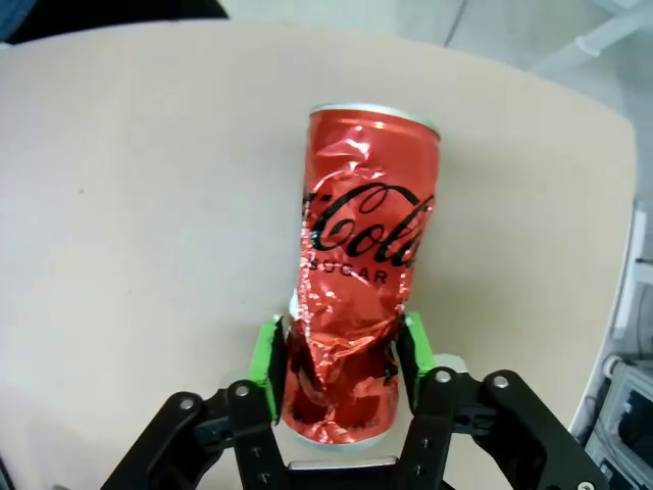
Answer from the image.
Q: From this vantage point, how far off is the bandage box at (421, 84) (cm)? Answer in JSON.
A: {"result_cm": null}
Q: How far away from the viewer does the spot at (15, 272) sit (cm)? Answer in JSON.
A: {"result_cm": 17.5}
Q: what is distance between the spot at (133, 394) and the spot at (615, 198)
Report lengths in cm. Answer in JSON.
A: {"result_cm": 27.9}
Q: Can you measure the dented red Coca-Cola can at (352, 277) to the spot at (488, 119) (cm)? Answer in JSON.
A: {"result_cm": 10.0}
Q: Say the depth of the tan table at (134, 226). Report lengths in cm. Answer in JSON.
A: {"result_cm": 16.3}
